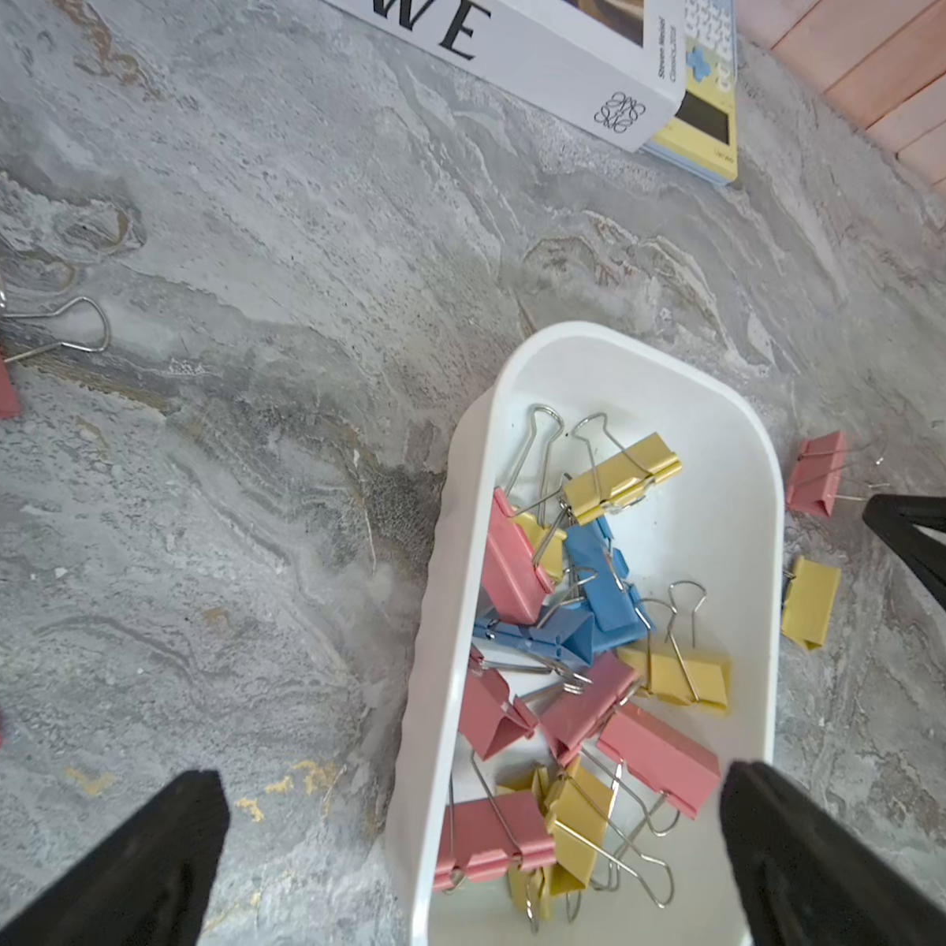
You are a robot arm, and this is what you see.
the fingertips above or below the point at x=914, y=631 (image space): Below
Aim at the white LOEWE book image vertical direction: Up
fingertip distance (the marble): 219 millimetres
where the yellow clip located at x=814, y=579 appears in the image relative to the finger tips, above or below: Above
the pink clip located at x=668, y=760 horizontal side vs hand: Right
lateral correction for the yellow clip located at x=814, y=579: Right
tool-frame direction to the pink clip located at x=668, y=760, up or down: Down
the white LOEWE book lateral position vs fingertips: 54 millimetres to the right
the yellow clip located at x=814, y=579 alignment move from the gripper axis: 220 millimetres to the right / 117 millimetres down
